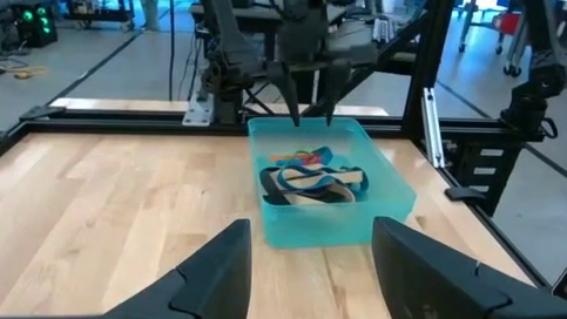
The range from the camera to the bin @ <395, 190> is 49 cm.
Taking depth into account, the bin @ <395, 190> and the spot at <116, 102> are 63 cm apart.
The distance between the lens and the spot at <480, 225> is 52 cm.
The z-distance from the camera to the spot at <116, 102> is 83 cm.
The Euclidean distance from the spot at <480, 225> to the spot at <67, 158> measures 63 cm.
Looking at the spot at <67, 158> and the spot at <311, 4>, the camera sits closer to the spot at <311, 4>.
From the camera's viewpoint, the farther of the spot at <474, 304> and the spot at <392, 148> is the spot at <392, 148>.
The estimated distance from the spot at <474, 304> to the spot at <505, 28> is 557 cm.
